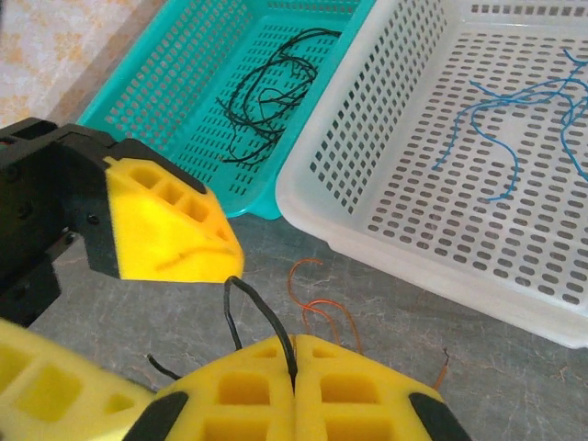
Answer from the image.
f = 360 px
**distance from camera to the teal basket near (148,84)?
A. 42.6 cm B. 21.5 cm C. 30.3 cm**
A.

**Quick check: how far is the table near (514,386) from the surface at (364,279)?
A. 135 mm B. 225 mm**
A.

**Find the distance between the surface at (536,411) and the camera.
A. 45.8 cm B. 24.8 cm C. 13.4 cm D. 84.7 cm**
B.

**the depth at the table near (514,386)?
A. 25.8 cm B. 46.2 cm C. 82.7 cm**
A.

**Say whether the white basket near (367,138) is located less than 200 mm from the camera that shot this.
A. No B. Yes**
A.

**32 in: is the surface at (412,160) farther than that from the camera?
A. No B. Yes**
A.

